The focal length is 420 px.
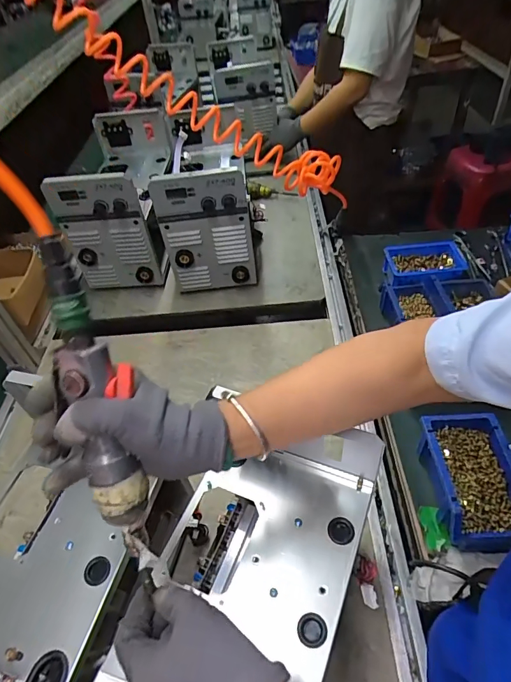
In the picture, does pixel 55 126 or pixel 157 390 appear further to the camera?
pixel 55 126

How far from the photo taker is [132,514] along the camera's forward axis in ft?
1.055

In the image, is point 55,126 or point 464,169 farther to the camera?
point 464,169

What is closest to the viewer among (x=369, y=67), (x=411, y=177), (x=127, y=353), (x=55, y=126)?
(x=127, y=353)

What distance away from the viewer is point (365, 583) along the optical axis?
0.448 metres

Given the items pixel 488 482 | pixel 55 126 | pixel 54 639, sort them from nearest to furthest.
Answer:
pixel 54 639 → pixel 488 482 → pixel 55 126

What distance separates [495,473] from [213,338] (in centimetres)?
55.3

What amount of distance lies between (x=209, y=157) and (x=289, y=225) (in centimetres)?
28.2

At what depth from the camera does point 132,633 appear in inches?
12.69

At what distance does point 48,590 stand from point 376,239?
912 millimetres

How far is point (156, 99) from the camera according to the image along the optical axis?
55.21 inches

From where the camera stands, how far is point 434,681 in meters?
0.406

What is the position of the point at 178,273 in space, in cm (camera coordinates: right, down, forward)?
(-17.0, -15.0, 92.3)

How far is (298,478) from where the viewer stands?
1.668 feet

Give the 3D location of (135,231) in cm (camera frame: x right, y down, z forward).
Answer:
(-25.7, -23.4, 89.4)

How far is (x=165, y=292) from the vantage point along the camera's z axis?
37.46 inches

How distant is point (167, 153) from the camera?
113.1 cm

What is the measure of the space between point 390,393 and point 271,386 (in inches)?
3.89

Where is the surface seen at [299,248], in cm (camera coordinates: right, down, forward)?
(11.5, -24.2, 110.1)

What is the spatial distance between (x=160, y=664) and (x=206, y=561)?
17.9 cm

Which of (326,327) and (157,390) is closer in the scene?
(157,390)

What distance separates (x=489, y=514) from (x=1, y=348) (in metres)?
0.844

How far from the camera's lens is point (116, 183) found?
821 millimetres
